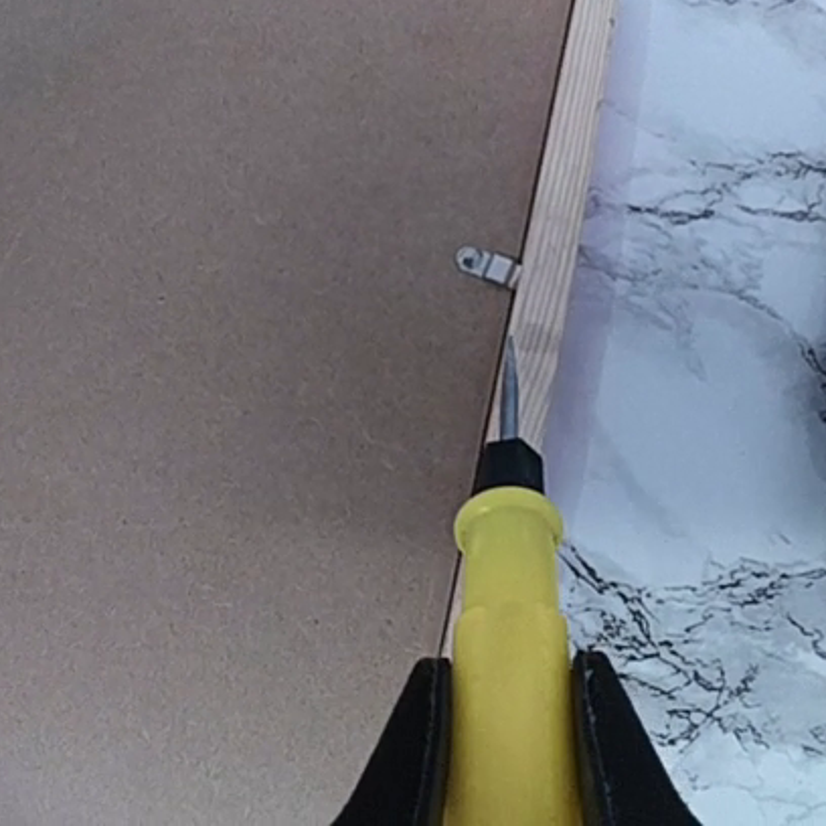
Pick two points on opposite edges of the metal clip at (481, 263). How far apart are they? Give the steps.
True span ≈ 1.9 cm
Edges: (456, 255), (519, 276)
Span in the image = √((519 - 456)² + (276 - 255)²) = 66 px
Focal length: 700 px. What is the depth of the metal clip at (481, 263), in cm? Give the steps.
Distance = focal length · true span / span in the image = 700 · 1.9 / 66 = 20.2 cm
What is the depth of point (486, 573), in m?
0.103
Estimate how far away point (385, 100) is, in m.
0.212
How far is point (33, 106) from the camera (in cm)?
19.9
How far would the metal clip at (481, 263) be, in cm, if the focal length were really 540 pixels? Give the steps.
Distance = focal length · true span / span in the image = 540 · 1.9 / 66 = 15.5 cm
